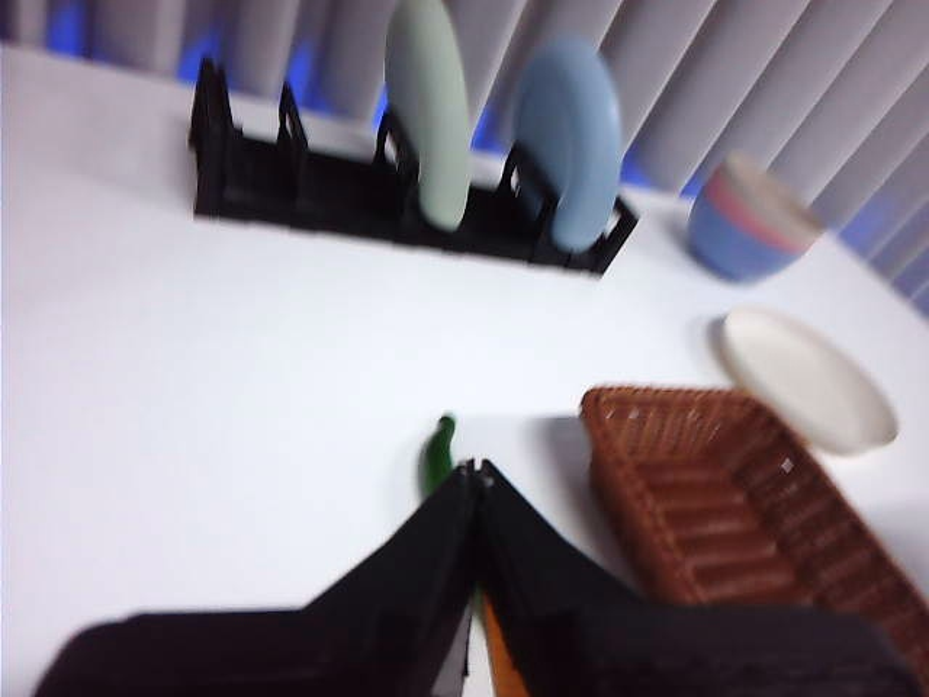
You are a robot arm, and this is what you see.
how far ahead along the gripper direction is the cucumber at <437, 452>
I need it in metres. 0.257 metres.
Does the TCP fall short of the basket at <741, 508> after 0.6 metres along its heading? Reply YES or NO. NO.
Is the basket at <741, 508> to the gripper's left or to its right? Right.
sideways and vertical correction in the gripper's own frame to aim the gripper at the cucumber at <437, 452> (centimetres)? 2.4 centimetres to the left, then 13.7 centimetres down.
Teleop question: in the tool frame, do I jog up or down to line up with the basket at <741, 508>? Down.
